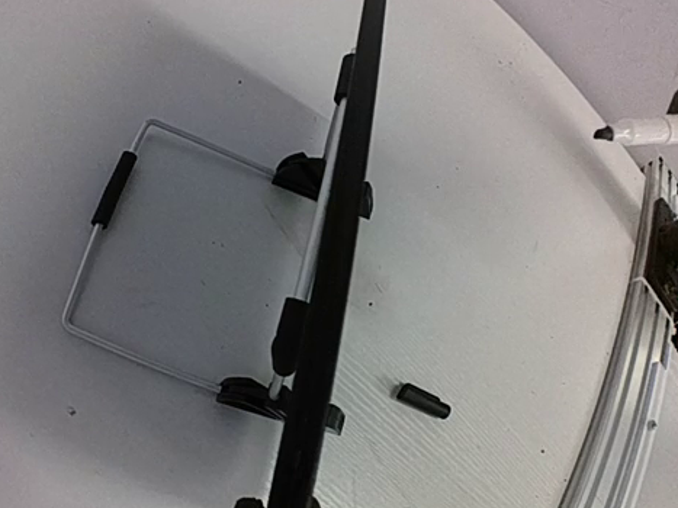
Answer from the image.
Q1. i need the depth for point (582, 308)
A1. 47.3 centimeters

Q2. Point (494, 163) — depth?
A2. 48.7 centimeters

Q3. Estimate the distance from the camera to point (489, 63).
A3. 58.0 centimeters

Q4. I want to know how far point (561, 244) is from the camera.
A4. 49.5 centimeters

Q5. For this image, determine the depth of point (635, 221).
A5. 62.1 centimeters

Q6. Check if point (206, 376) is closer to camera than point (465, 436). (Y/N)
A6. Y

